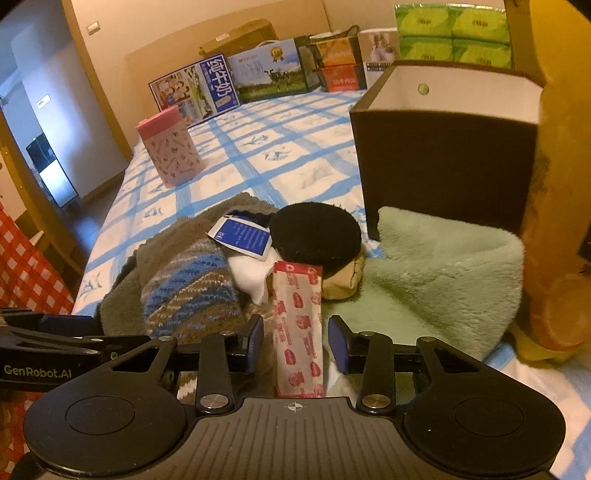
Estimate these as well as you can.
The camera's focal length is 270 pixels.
**Distance from camera: which is greater, the crumpled mint-green fleece cloth located at (443, 273) or the dark box located at (443, 166)?**
dark box

**the depth at the spot at (398, 258) in inches? Just the number.**
6.8

**For this photo, is the spot at (467, 54) or the spot at (369, 66) closer to the camera?**
spot at (467, 54)

**If I drew a straight line from the crumpled mint-green fleece cloth located at (443, 273) to the spot at (474, 98), how long would it be in inches? Just the number.**
16.7

